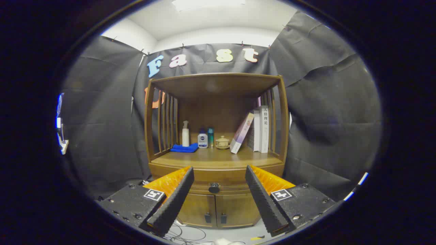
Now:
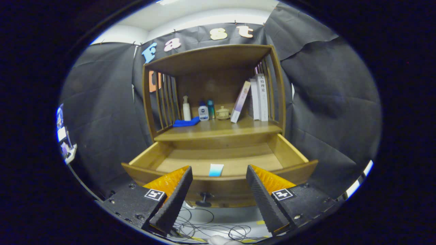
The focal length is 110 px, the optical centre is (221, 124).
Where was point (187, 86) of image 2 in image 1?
[189, 110]
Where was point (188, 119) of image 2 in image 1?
[187, 145]
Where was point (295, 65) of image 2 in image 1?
[296, 94]
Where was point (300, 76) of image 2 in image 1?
[300, 105]
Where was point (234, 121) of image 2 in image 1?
[234, 152]
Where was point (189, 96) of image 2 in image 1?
[190, 121]
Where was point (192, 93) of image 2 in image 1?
[193, 117]
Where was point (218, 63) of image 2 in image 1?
[223, 90]
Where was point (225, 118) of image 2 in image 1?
[224, 148]
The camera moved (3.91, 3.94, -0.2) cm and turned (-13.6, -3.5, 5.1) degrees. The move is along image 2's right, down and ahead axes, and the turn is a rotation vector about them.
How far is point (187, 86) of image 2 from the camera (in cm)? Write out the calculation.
Same point in image 1: (189, 110)
Lens distortion: too large to triangulate
Estimated depth ≈ 67.4 cm
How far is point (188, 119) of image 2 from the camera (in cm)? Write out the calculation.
Same point in image 1: (187, 145)
Lens distortion: small
With the camera's turn undone = (187, 145) rotated by (13.6, 3.5, -5.1) degrees = (196, 121)
Parallax in x = 196 − 188 = 8 px, too small to triangulate
Estimated depth ≈ 68.2 cm
